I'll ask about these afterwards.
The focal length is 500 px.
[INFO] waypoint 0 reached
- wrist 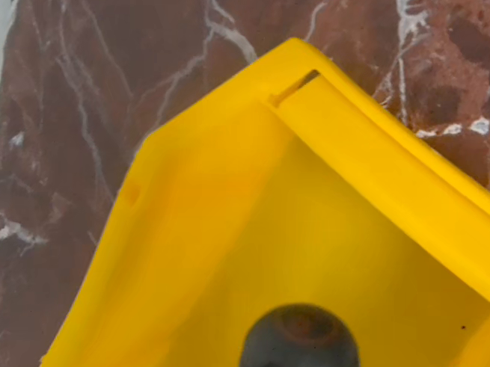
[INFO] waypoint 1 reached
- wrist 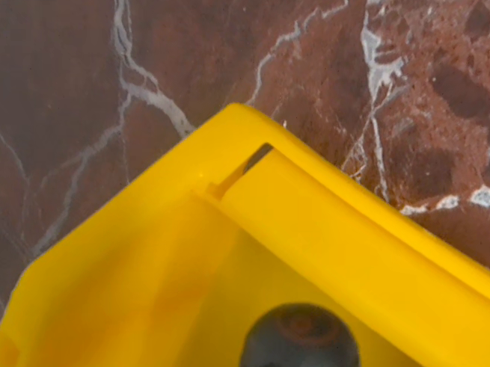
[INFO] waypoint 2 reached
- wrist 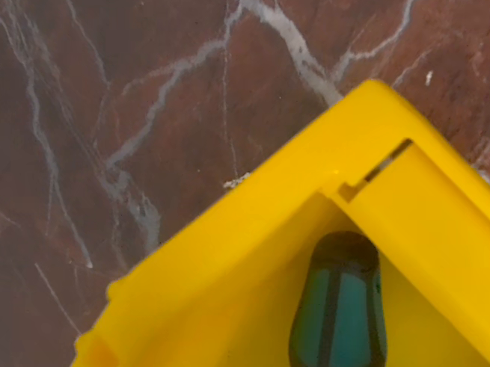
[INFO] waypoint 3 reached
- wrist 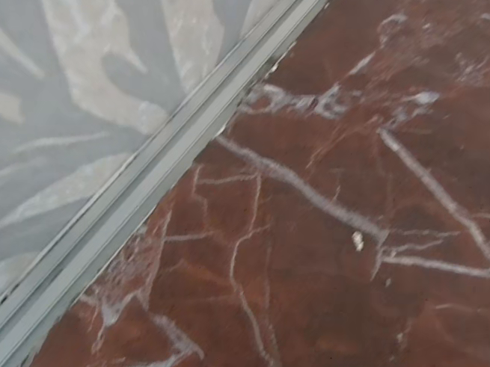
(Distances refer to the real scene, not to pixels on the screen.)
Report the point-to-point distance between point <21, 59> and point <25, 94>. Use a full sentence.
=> Between point <21, 59> and point <25, 94>, the distance is 1.7 centimetres.
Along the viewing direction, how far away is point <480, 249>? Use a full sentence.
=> Point <480, 249> sits 21.4 centimetres from the camera.
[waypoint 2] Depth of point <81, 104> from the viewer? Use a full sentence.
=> Measured from the camera, point <81, 104> is 18.6 centimetres away.
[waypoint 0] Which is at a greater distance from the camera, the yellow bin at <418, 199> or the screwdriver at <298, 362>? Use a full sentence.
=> Checking the yellow bin at <418, 199> against the screwdriver at <298, 362>, the farther from the camera turns out to be the yellow bin.
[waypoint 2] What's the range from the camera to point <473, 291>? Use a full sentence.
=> Point <473, 291> has a depth from the camera of 8.7 centimetres.
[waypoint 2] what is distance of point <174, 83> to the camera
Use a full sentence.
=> The distance between the lens and point <174, 83> is 16.7 centimetres.
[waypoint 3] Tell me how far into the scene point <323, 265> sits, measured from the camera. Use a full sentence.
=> Looking through the camera, point <323, 265> is about 22.5 centimetres away.
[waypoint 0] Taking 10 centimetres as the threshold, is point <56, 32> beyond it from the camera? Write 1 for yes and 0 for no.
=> 1
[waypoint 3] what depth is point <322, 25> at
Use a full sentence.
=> The distance between the camera and point <322, 25> comes out to 30.8 centimetres.
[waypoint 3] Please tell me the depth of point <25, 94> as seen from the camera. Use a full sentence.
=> The distance between the camera and point <25, 94> comes out to 26.8 centimetres.
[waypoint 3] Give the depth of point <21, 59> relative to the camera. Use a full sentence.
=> In camera coordinates, point <21, 59> has a depth of 25.9 centimetres.
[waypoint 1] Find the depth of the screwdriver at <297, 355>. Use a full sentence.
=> The distance between the lens and the screwdriver at <297, 355> is 7.1 centimetres.
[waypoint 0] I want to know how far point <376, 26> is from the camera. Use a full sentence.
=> Point <376, 26> is at a depth of 18.9 centimetres.
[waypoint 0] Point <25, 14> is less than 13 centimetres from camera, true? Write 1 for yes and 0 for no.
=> 0
